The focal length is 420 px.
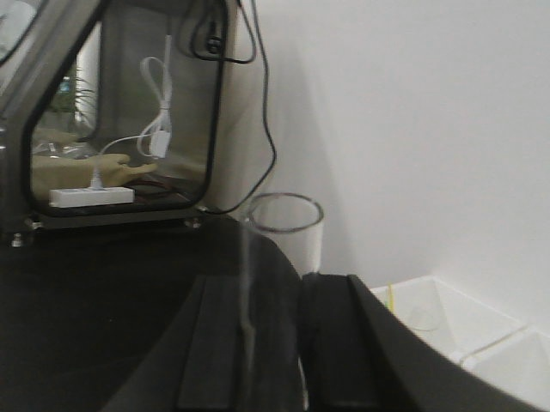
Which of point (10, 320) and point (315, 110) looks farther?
point (315, 110)

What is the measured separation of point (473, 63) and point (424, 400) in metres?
0.73

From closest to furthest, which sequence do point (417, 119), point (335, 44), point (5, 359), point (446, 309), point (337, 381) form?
point (337, 381), point (5, 359), point (446, 309), point (417, 119), point (335, 44)

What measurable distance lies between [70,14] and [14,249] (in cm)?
43.4

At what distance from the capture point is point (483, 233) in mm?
672

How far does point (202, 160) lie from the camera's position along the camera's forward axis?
1006 millimetres

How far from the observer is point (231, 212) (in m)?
1.16

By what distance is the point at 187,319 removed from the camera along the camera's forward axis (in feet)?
0.31

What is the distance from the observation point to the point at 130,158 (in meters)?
0.96

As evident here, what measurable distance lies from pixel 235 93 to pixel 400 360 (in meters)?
1.05

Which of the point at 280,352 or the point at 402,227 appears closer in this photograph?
the point at 280,352

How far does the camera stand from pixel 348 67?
2.883ft

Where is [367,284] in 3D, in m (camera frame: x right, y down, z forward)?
(0.180, 0.181, 0.842)

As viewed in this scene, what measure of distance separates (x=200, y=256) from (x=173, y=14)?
20.29 inches

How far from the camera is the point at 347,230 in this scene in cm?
88.1

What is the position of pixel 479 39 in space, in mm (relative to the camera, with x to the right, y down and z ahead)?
(322, -244, 680)

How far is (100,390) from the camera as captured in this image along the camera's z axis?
1.669 ft

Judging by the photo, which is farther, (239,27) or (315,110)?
(239,27)

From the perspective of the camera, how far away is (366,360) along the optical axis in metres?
0.08

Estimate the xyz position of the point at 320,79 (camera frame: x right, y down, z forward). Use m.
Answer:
(0.099, -0.249, 0.935)

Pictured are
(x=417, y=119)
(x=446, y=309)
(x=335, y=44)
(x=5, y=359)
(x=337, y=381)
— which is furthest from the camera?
(x=335, y=44)

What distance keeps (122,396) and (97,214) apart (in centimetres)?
86.6

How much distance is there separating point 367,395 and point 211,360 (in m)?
0.03
